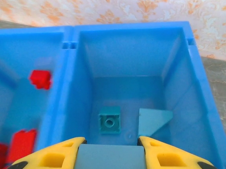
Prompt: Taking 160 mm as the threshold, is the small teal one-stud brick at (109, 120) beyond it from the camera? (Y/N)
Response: Y

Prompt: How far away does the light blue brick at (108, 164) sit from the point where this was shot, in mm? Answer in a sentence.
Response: The z-distance from the camera to the light blue brick at (108, 164) is 65 mm.

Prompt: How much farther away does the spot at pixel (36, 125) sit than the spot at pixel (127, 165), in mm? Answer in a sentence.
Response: Measured from the camera, the spot at pixel (36, 125) sits behind the spot at pixel (127, 165) by 188 mm.

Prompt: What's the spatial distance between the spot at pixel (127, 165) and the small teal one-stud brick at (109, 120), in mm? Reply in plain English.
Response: Straight-line distance, the spot at pixel (127, 165) to the small teal one-stud brick at (109, 120): 170 mm.

